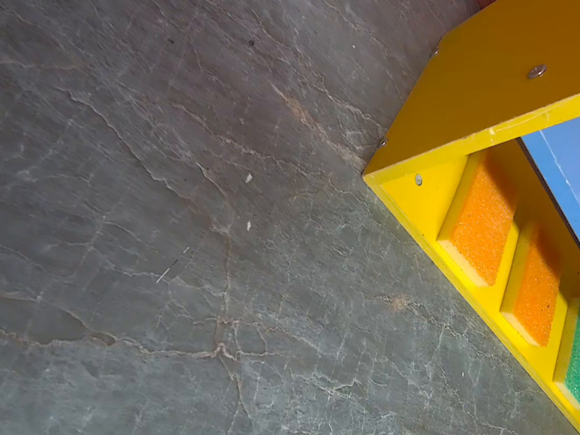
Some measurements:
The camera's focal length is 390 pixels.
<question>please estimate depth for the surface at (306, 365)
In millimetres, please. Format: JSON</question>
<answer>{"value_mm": 266}</answer>
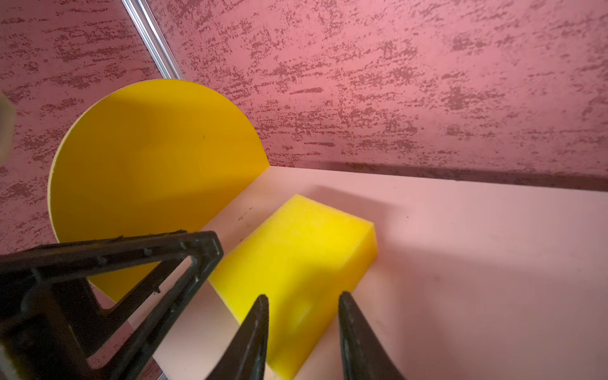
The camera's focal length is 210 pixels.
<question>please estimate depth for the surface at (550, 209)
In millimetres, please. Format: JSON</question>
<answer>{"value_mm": 132}</answer>
